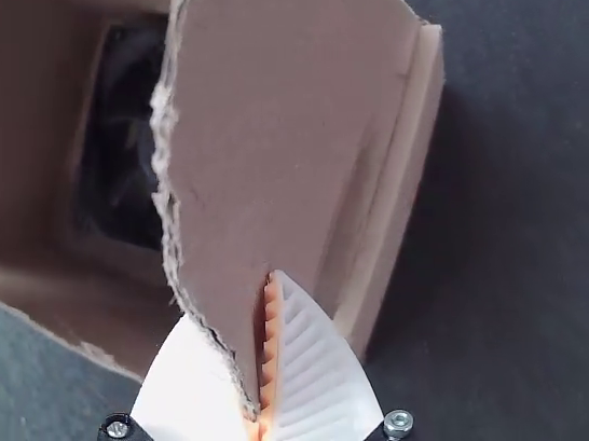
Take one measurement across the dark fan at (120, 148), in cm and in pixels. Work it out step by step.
Actual span ≈ 10.2 cm
Edges: (119, 240), (123, 25)
Apparent span = √((123 − 119)² + (240 − 25)²) = 215 px
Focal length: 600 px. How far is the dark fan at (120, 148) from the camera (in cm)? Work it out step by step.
Distance = focal length × actual span / apparent span = 600 × 10.2 / 215 = 28.5 cm
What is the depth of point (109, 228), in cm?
27.3
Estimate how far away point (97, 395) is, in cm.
28.3
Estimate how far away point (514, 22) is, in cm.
21.8
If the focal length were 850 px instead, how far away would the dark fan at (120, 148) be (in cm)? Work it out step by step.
Distance = focal length × actual span / apparent span = 850 × 10.2 / 215 = 40.3 cm
